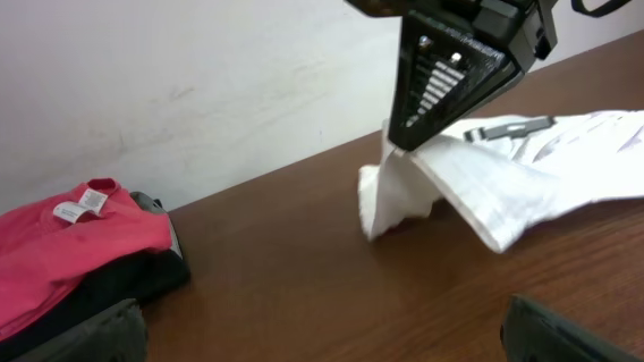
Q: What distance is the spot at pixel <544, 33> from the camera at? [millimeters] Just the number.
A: 188
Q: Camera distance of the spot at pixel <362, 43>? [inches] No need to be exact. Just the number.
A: 23
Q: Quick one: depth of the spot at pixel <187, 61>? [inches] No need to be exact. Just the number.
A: 21
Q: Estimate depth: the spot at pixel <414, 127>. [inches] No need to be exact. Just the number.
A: 9
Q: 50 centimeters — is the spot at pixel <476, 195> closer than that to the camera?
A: yes
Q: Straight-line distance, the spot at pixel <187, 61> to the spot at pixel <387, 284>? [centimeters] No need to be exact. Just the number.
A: 43
